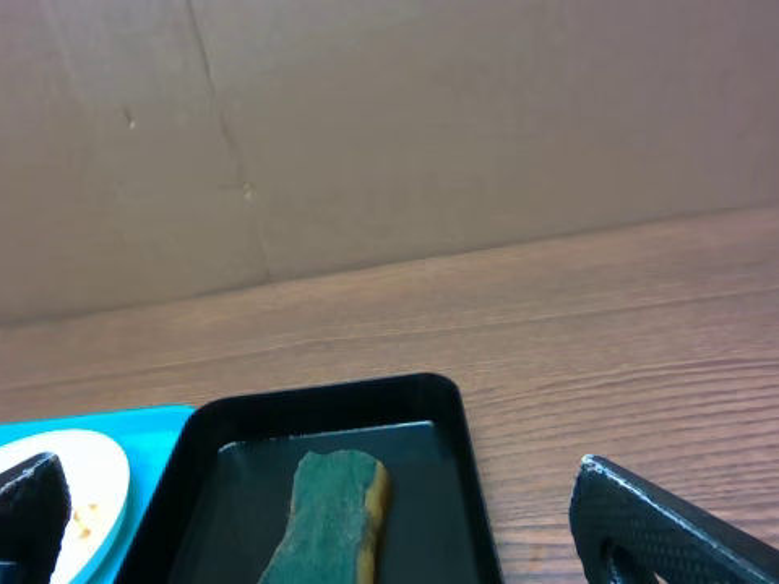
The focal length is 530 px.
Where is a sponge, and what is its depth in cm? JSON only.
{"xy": [341, 480], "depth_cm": 29.8}
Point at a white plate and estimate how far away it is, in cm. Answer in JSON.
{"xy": [91, 456], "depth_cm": 38.4}
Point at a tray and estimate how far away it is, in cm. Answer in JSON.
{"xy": [211, 529], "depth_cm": 32.3}
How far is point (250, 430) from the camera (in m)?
0.381
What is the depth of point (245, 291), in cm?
65.6
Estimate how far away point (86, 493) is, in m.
0.360
